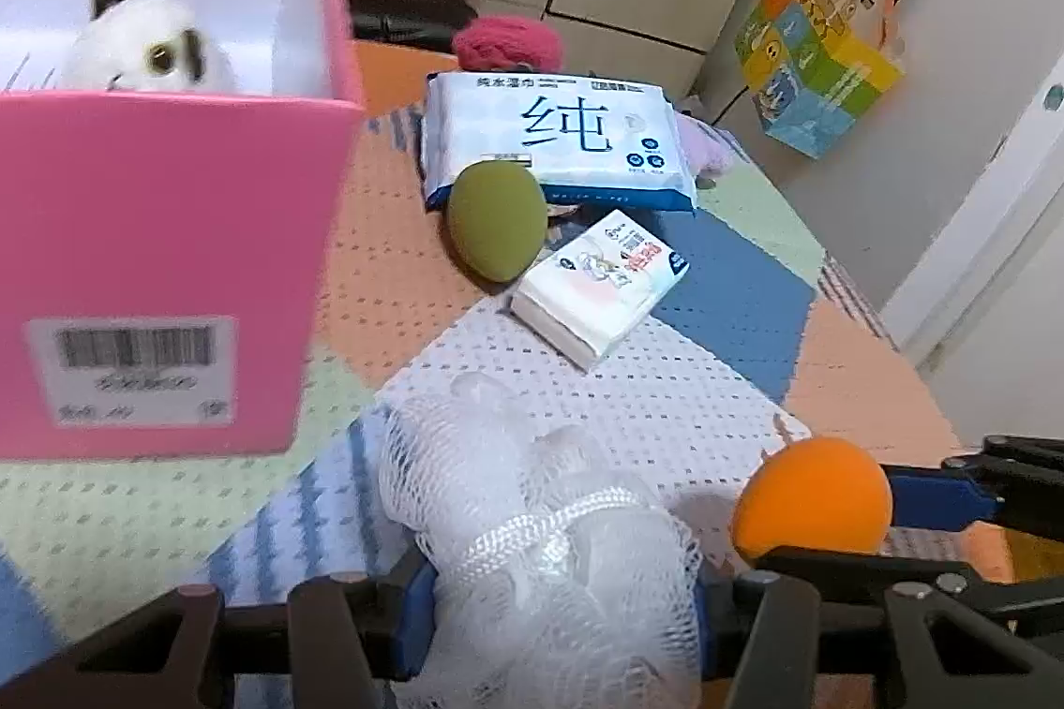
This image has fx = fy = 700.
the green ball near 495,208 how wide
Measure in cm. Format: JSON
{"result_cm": 3.9}
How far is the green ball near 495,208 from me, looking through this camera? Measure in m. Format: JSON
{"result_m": 0.263}
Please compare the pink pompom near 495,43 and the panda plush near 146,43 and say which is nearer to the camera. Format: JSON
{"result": "panda plush"}
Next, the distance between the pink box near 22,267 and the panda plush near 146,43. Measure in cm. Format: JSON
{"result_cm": 12.8}
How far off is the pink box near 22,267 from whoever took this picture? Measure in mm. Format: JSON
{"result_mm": 110}
